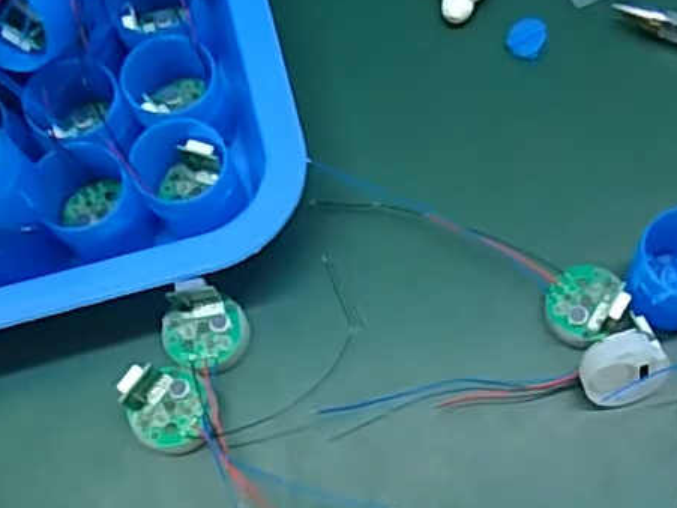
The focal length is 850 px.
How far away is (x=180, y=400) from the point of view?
26.4cm

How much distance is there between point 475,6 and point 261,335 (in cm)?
14.0

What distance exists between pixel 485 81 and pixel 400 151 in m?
0.040

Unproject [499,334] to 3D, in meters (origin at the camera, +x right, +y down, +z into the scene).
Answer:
(0.052, 0.026, 0.272)

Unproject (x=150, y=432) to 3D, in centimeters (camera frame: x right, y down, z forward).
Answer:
(-5.6, 5.5, 26.3)

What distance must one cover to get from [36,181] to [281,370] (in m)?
0.092

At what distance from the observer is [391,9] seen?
0.323 metres

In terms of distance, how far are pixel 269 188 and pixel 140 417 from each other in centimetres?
7.9

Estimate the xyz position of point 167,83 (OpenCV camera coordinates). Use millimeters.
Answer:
(-55, -55, 302)

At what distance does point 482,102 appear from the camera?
30.5 centimetres

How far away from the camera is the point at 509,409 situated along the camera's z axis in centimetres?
26.1

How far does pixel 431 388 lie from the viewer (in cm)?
26.8

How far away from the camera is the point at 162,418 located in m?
0.264

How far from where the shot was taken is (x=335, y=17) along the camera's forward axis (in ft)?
1.064

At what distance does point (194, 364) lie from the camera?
10.56 inches

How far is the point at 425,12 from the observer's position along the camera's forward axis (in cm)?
32.0

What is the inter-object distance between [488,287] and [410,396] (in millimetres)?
45
